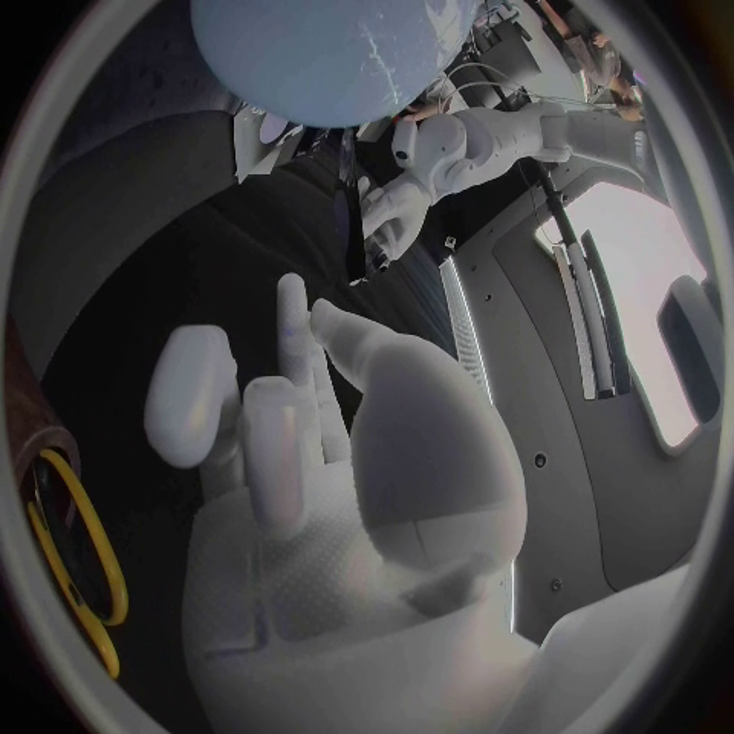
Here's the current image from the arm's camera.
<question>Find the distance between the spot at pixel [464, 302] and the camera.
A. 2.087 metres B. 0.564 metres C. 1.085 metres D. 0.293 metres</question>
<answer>A.</answer>
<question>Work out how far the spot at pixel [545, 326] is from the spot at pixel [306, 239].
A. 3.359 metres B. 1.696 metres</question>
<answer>B.</answer>
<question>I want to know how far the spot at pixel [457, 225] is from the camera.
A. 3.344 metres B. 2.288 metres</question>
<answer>B.</answer>
